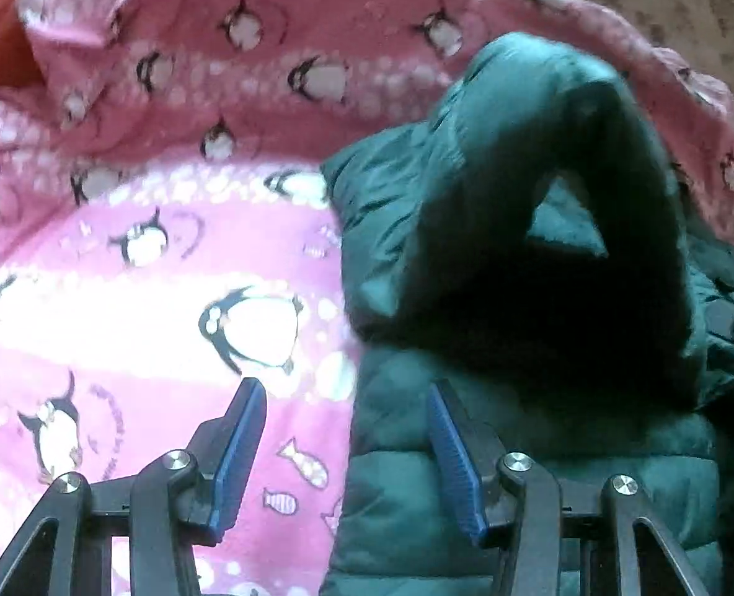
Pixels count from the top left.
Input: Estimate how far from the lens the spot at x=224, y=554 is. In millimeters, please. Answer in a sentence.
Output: In this image, the depth of the spot at x=224, y=554 is roughly 113 mm.
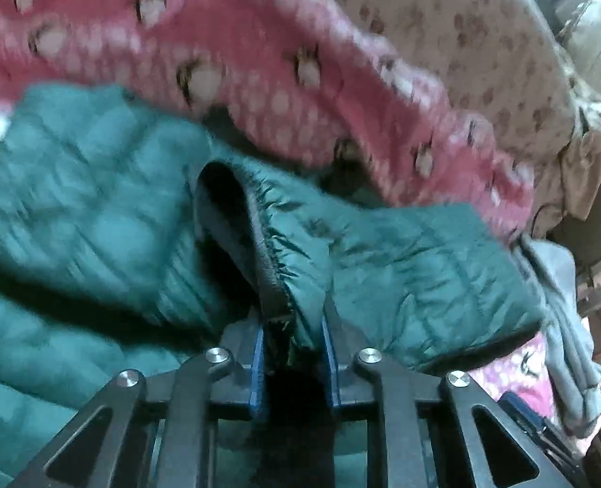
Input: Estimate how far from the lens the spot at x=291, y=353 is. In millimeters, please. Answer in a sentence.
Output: In this image, the depth of the spot at x=291, y=353 is roughly 106 mm.
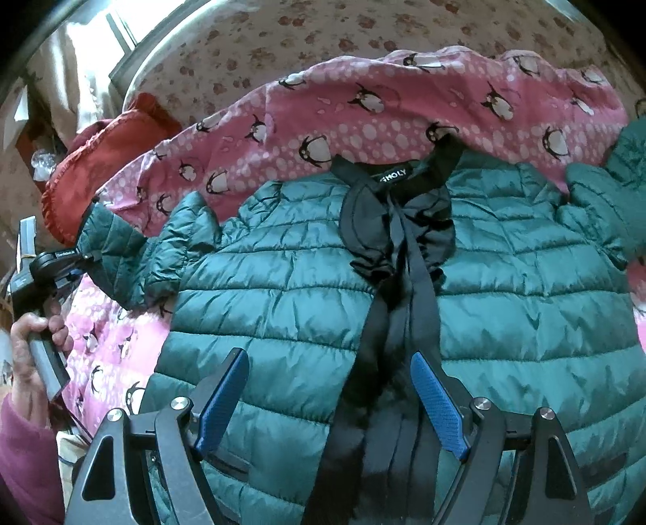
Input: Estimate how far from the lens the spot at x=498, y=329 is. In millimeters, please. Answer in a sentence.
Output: In this image, the depth of the spot at x=498, y=329 is roughly 123 mm.
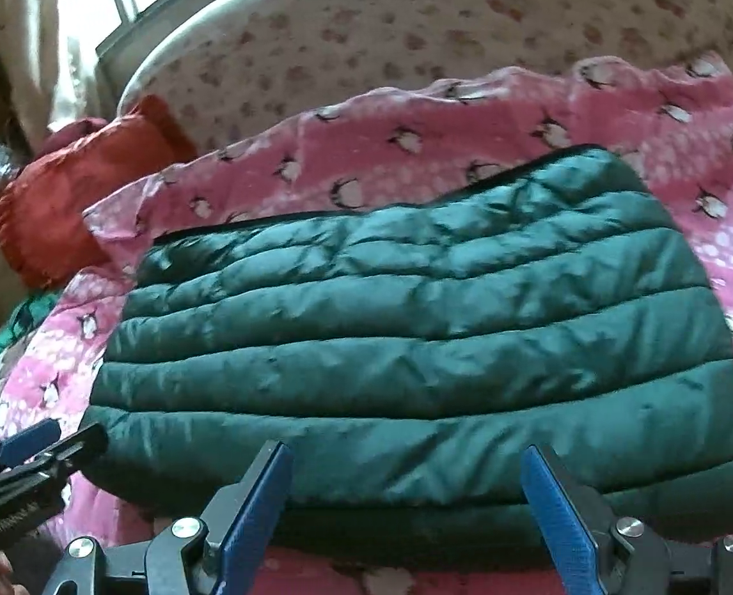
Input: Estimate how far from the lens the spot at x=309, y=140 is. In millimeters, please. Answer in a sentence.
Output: In this image, the depth of the spot at x=309, y=140 is roughly 539 mm.
